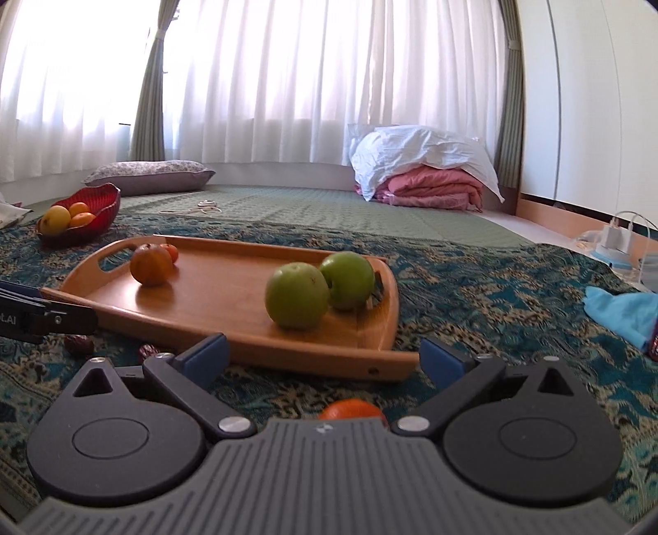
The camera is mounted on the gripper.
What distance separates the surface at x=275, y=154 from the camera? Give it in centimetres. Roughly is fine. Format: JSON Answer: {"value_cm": 171}
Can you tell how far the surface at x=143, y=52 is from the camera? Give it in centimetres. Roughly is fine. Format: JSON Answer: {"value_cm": 138}
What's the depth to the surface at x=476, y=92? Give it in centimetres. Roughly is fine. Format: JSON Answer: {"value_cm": 150}
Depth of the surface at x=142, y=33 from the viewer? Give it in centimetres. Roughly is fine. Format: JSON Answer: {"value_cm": 131}
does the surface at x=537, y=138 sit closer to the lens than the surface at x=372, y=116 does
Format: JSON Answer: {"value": true}
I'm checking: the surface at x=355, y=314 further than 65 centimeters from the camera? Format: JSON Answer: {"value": false}
